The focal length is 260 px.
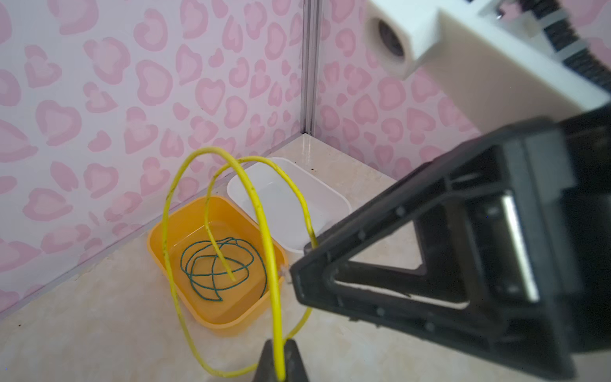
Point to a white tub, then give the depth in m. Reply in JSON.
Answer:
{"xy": [319, 196], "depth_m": 0.570}

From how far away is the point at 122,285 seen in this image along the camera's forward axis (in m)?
0.438

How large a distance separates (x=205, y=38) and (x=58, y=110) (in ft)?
0.904

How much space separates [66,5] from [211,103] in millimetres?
265

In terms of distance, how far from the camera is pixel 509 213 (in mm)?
82

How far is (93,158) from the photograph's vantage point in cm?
43.4

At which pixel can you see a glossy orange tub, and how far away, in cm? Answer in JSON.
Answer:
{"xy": [183, 227], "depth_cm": 49.8}

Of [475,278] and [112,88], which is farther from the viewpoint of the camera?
[112,88]

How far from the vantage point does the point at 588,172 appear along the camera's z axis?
8.1cm

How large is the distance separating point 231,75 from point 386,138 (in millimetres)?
408

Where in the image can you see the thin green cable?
[215,267]

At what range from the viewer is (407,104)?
2.099 ft

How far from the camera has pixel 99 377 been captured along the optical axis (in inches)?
13.35

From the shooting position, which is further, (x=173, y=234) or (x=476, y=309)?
(x=173, y=234)

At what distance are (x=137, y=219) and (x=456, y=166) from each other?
0.618m

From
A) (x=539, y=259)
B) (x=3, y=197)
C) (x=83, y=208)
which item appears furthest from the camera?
(x=83, y=208)

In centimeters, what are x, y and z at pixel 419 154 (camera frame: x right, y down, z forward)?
(26.8, -8.0, 67.3)

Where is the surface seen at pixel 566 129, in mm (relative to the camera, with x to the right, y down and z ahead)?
(75, -16, 86)

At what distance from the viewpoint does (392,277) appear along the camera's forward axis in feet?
0.465

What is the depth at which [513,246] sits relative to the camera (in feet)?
0.270
